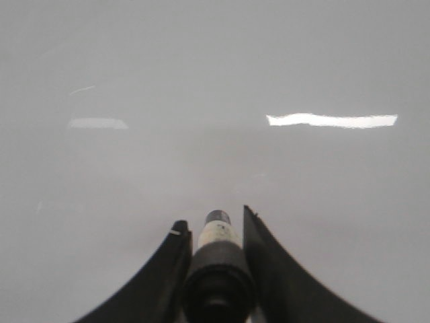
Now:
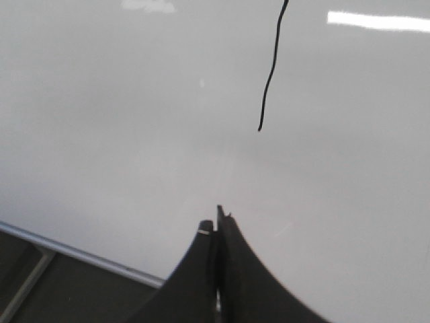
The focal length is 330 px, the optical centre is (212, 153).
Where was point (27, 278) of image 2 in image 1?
out of view
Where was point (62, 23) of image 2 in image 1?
out of view
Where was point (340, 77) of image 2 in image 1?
out of view
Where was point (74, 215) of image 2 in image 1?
out of view
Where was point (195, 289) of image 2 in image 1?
on the gripper
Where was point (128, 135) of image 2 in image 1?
out of view
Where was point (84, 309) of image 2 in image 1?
out of view
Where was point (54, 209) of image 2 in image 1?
out of view
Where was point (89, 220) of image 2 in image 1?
out of view
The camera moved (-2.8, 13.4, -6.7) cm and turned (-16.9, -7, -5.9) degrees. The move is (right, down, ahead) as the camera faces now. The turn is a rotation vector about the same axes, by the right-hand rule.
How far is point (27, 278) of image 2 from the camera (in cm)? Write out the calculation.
In image 1: out of view, so can't triangulate
Depth ≈ 118.1 cm
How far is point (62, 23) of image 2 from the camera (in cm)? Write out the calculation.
In image 1: out of view, so can't triangulate
Depth ≈ 41.2 cm
